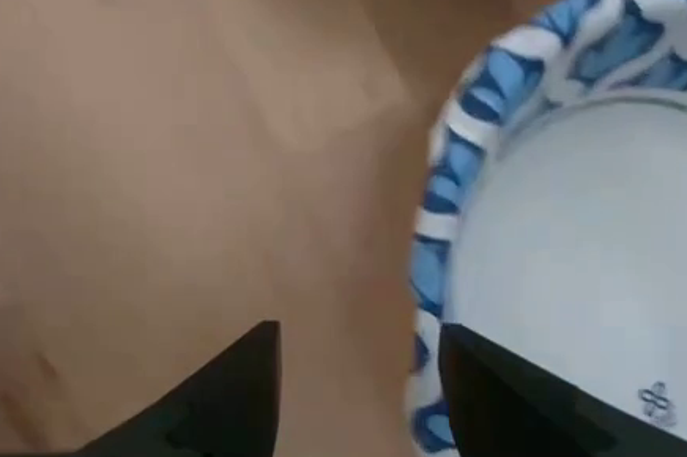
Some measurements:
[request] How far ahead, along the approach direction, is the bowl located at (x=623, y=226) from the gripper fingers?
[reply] About 67 mm.
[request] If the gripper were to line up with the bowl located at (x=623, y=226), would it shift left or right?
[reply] Easy: right.
